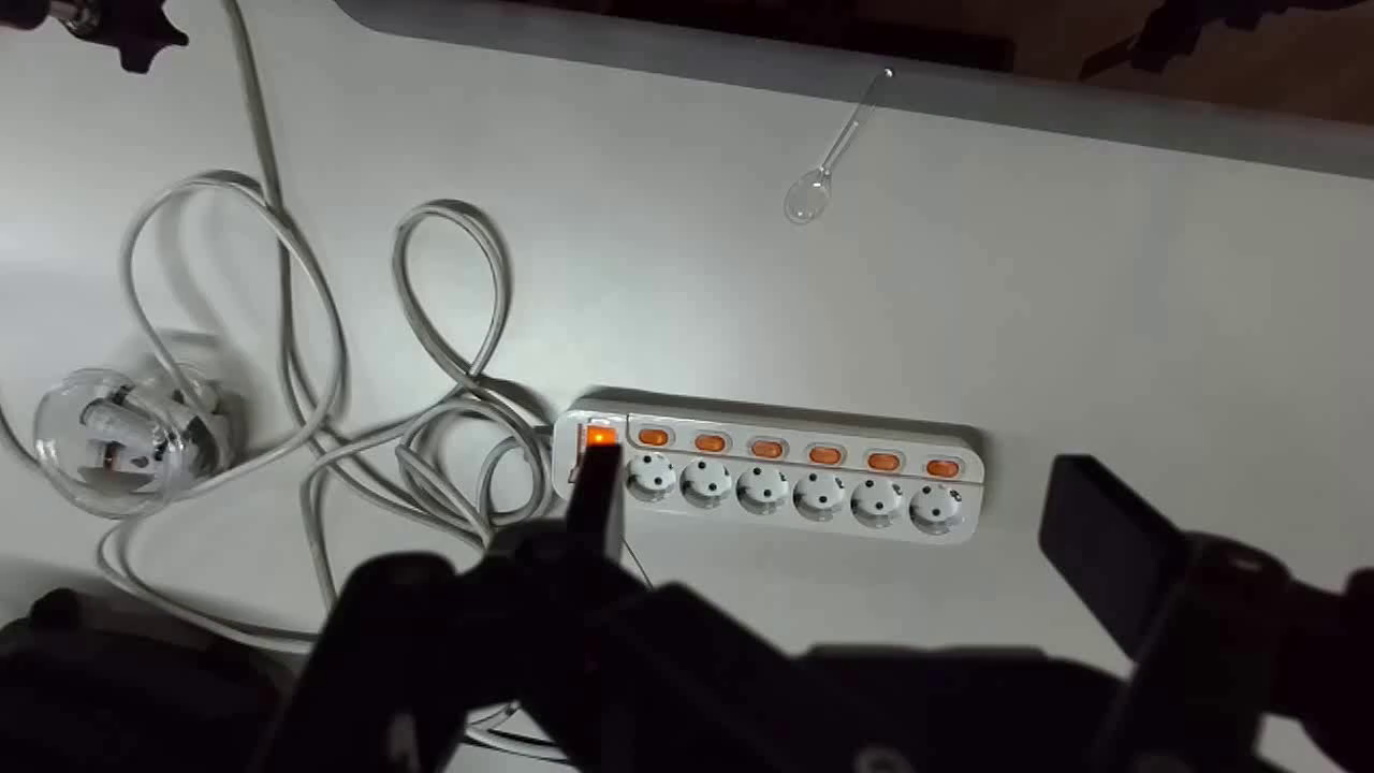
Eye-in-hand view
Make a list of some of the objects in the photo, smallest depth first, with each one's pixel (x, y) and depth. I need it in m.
clear plastic spoon: [807, 198], 0.566 m
white power strip: [902, 480], 0.572 m
white power cable: [388, 467], 0.645 m

